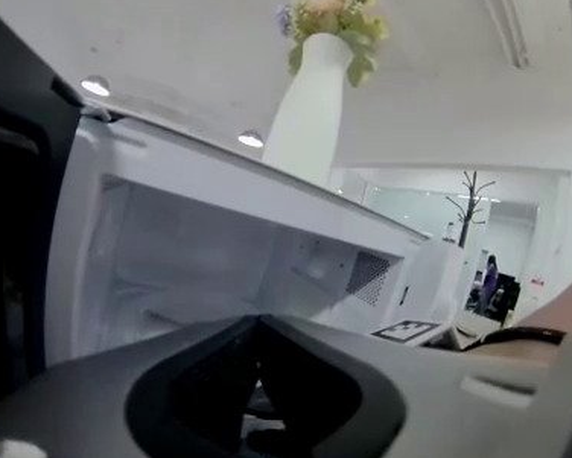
Tell me how far into the scene the vase sits, measured from the camera. Measure in feet. Return JSON.

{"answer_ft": 1}

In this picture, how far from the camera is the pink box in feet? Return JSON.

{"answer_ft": null}

